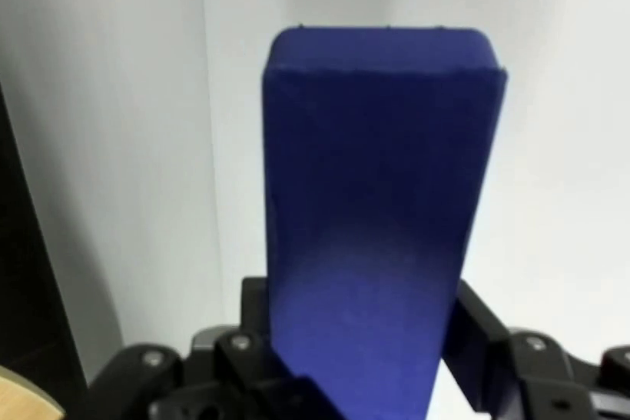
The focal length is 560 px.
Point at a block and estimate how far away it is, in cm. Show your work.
Position in the image: (367, 201)
Opposite edges: (266, 227), (469, 235)
Span in pixels = √((469 − 266)² + (235 − 227)²) = 203 px
Real span ≈ 4.9 cm
Distance from the camera = focal length × real span ÷ span in pixels = 560 × 4.9 ÷ 203 = 13.5 cm
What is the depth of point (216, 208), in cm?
59.7
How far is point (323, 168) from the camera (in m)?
0.132
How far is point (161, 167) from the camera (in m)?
0.678
